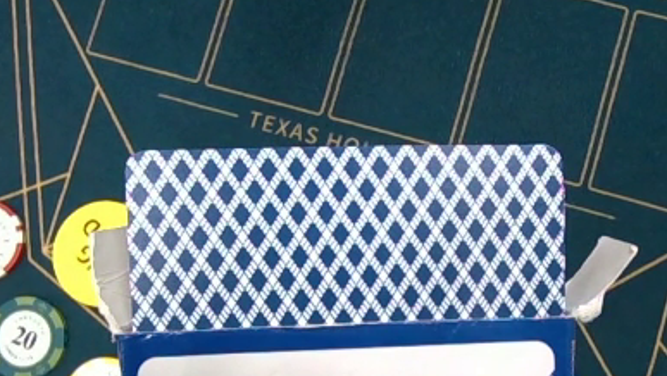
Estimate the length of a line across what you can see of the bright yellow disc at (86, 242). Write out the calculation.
Real size ≈ 4.7 cm
Opposite edges: (68, 294), (102, 200)
Size in pixels = √((102 − 68)² + (294 − 200)²) = 100 px
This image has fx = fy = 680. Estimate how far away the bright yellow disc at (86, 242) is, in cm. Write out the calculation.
Distance = focal length × real size ÷ size in pixels = 680 × 4.7 ÷ 100 = 32.0 cm
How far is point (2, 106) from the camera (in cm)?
33.0
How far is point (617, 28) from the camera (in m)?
0.316
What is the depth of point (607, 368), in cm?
30.5
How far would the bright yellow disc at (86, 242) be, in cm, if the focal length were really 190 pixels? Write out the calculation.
Distance = focal length × real size ÷ size in pixels = 190 × 4.7 ÷ 100 = 8.9 cm
